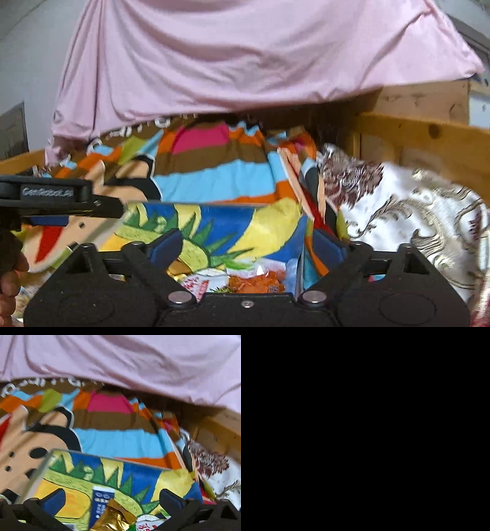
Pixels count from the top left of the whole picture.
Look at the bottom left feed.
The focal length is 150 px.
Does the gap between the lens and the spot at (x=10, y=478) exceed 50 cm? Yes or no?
no
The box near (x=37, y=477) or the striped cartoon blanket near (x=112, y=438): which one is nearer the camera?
the box
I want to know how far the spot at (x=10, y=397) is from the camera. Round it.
36 cm
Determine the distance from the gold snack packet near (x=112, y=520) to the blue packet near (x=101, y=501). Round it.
5 cm
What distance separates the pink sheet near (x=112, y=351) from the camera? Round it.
52 cm
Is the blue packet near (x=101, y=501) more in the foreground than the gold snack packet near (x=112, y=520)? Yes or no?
no
